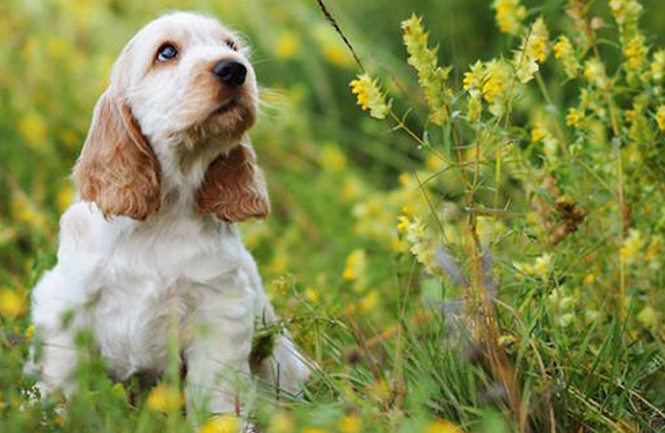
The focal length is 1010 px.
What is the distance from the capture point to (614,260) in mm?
2977

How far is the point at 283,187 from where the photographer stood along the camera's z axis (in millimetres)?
4966

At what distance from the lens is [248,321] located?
9.17ft

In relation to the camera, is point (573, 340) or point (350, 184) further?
point (350, 184)

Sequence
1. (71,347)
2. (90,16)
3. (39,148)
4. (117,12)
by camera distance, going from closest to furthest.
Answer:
1. (71,347)
2. (39,148)
3. (90,16)
4. (117,12)

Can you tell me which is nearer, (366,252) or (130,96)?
(130,96)

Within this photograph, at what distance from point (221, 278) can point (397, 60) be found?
2627 millimetres

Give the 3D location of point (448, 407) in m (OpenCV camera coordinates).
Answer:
(0.29, 0.47, 2.48)

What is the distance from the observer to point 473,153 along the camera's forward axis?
8.58 feet

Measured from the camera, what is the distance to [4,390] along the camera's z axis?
7.34 feet

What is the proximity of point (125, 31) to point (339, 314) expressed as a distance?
131 inches

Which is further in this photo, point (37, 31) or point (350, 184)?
point (37, 31)

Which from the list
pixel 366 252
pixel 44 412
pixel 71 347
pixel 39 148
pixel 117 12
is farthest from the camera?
pixel 117 12

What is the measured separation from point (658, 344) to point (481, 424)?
0.53 m

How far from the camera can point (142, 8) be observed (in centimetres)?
584

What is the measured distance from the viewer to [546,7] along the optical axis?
262 cm

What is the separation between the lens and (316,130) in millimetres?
5528

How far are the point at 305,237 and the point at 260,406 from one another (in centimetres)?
244

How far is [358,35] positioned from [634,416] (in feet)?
9.64

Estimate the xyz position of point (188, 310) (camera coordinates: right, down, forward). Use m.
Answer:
(-0.40, 0.26, 2.81)

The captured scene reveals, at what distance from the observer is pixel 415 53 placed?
2.29 m

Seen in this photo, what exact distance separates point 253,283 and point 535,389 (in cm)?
96

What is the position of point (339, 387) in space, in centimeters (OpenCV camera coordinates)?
(2, 41, 241)
